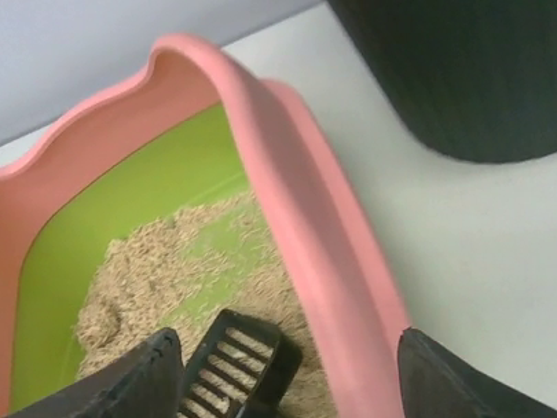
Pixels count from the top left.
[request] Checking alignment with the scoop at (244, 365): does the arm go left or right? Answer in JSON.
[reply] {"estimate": "left"}
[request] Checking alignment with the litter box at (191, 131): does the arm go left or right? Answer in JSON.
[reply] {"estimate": "left"}
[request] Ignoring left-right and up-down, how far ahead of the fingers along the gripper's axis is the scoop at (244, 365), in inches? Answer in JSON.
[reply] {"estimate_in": 4}
